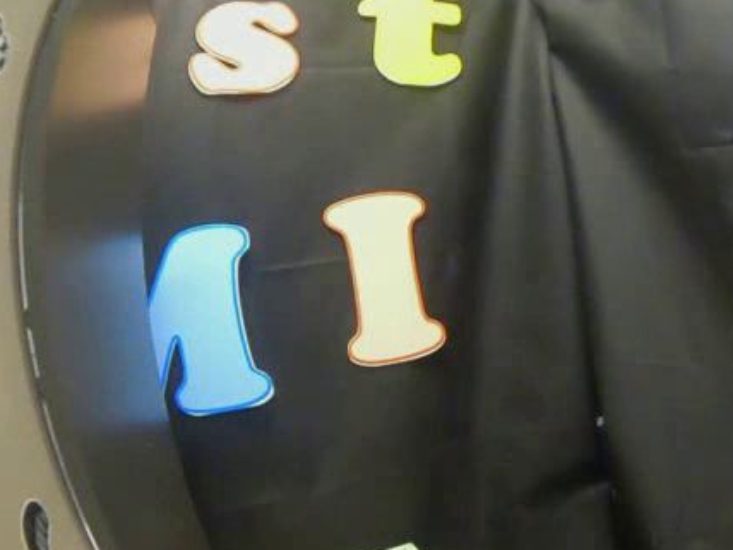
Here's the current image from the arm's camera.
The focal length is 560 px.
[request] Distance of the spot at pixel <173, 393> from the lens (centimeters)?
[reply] about 73.3 centimeters
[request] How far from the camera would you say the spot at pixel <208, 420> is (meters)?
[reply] about 0.755 meters
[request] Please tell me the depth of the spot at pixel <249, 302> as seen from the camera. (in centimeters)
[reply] about 79.7 centimeters
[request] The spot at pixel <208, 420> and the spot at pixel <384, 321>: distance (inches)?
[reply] about 12.7 inches
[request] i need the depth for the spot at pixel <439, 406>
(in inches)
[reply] about 34.3 inches
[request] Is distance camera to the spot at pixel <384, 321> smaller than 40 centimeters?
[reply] no
